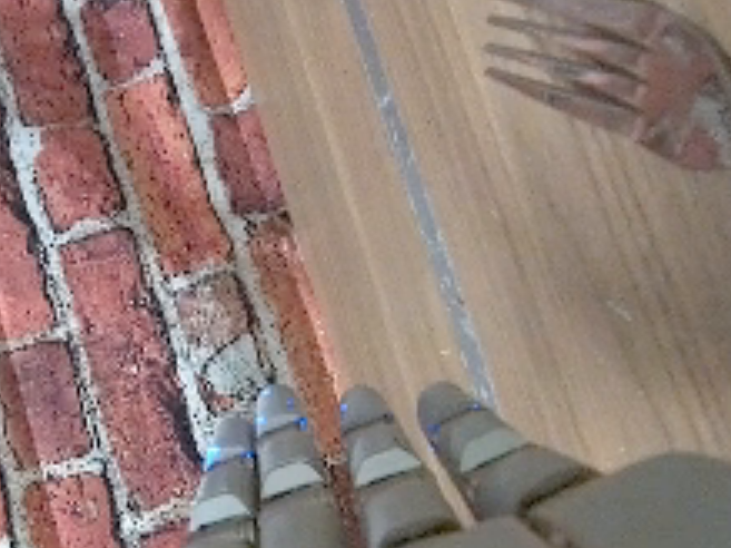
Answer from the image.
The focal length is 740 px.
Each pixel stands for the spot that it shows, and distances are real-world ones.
How much is the distance from the point at (x=282, y=142) to the point at (x=325, y=178)? 3.6 in.
Based on this photo, what's the distance between the point at (x=415, y=182) and the point at (x=81, y=91)? 15.4 in.
distance the point at (x=208, y=285) and the point at (x=325, y=11) 9.0 in.
From the camera, how far is the point at (x=38, y=429)? 18.8 in.
For this image, is the point at (x=325, y=178) less than 10 in away from the camera? Reply YES or NO. NO.
Estimate the camera's range to the point at (x=325, y=11). 14.9 in.
Could you estimate how far the point at (x=208, y=285) is from the camera? 21.6 in.
